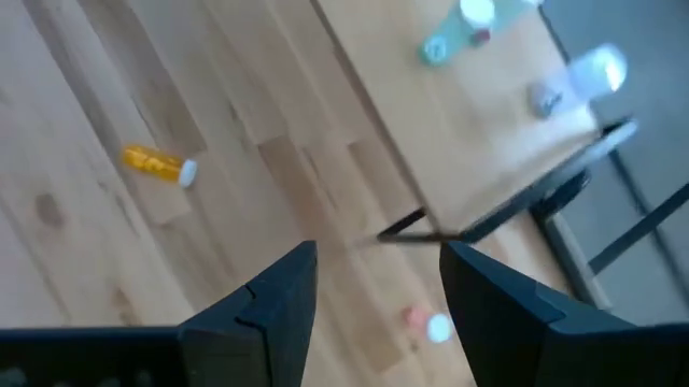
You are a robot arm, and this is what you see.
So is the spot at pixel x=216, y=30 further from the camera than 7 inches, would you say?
yes

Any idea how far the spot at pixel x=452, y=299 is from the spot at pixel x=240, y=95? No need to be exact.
14 inches

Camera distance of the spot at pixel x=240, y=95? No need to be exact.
15 inches

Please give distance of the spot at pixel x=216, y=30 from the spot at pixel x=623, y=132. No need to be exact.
17 inches

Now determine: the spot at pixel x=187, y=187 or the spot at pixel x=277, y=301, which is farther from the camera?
the spot at pixel x=187, y=187

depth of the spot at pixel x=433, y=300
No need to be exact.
17 inches

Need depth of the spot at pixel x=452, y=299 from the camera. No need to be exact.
4 inches

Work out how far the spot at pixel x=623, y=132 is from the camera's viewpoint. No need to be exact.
12 inches

